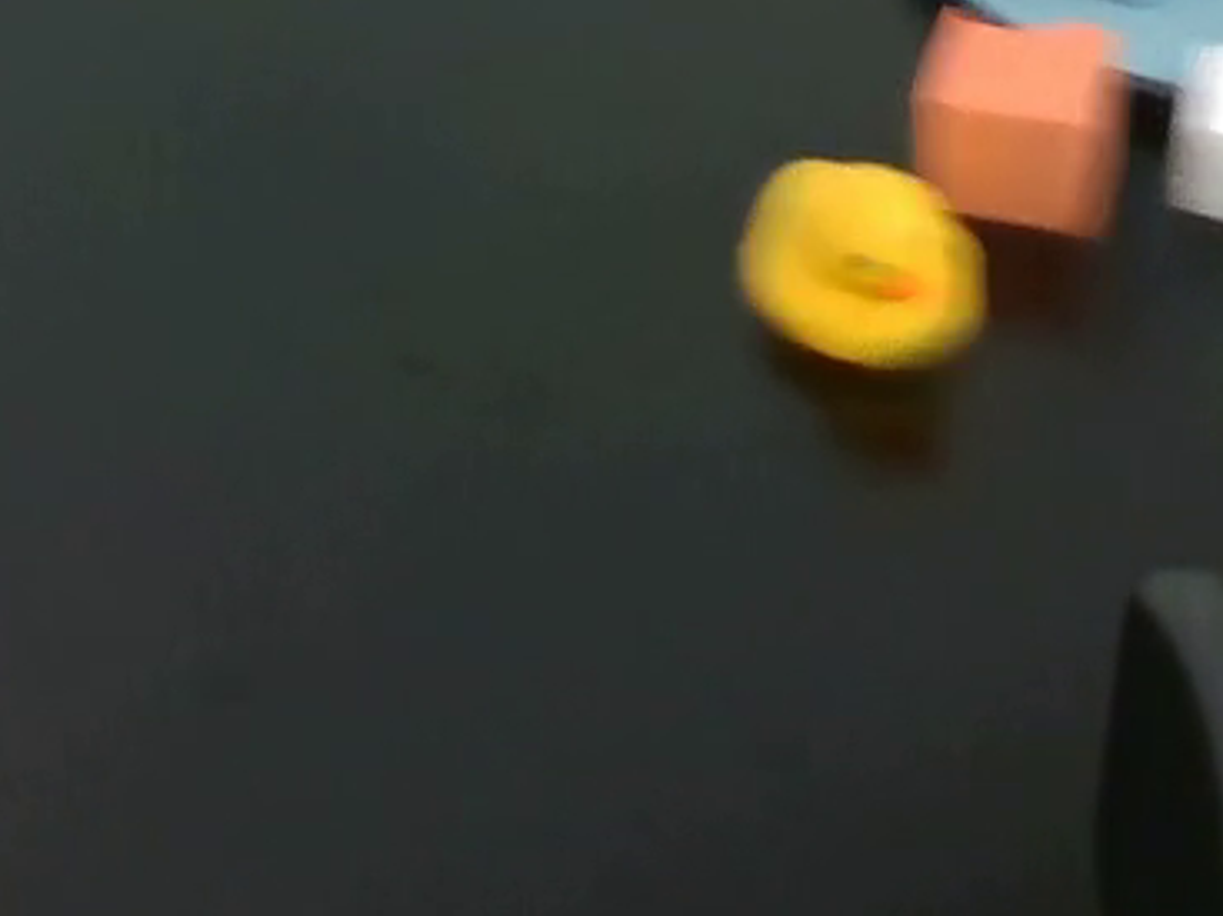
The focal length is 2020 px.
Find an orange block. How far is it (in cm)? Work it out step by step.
Location: (1018, 108)
Endpoints: (1009, 222), (1028, 29)
Size in the image = √((1028 − 1009)² + (222 − 29)²) = 194 px
Real size ≈ 4.7 cm
Distance from the camera = focal length × real size / size in the image = 2020 × 4.7 / 194 = 48.9 cm
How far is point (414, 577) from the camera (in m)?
0.428
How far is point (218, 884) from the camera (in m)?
0.381
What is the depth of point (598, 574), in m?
0.424
